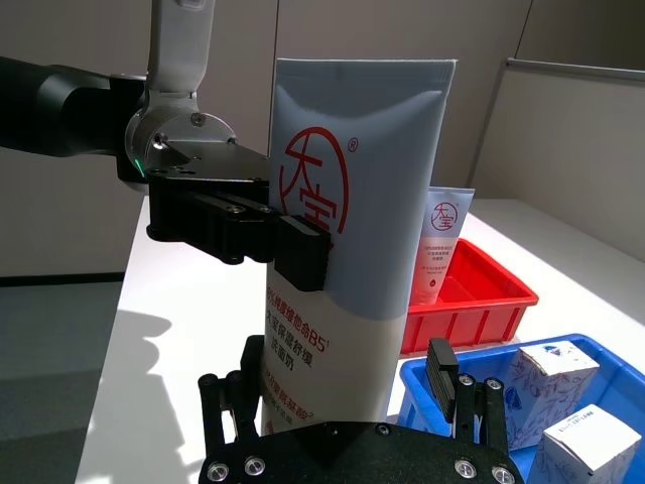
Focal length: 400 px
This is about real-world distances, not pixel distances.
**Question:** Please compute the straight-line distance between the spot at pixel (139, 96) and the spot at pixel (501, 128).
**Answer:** 45.7 in

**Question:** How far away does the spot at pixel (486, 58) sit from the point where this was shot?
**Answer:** 63.3 in

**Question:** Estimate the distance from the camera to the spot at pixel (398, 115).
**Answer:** 4.1 in

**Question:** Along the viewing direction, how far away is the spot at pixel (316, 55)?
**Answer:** 55.6 in

